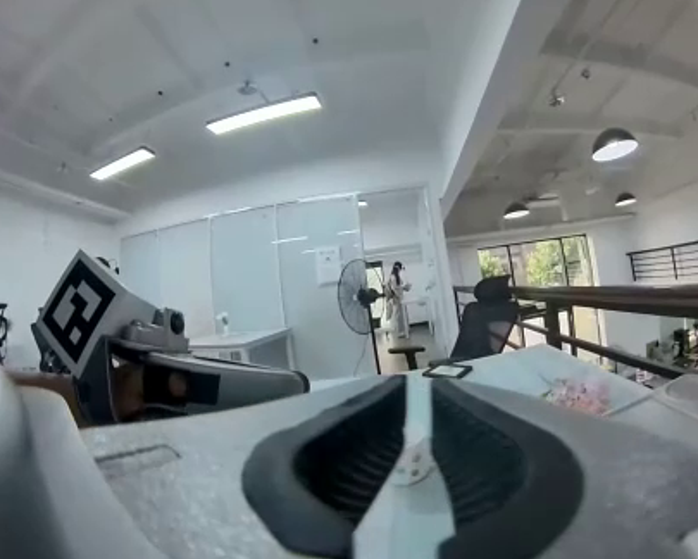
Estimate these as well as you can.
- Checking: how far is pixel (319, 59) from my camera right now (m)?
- approximately 2.417 m
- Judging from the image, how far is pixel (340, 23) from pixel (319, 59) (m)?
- approximately 0.537 m
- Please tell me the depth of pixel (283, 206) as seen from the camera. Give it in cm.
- approximately 361.2 cm
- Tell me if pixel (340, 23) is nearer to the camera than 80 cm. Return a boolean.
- false
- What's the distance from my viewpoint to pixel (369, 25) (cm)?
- approximately 192.5 cm
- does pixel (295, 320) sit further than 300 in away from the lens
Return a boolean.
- false
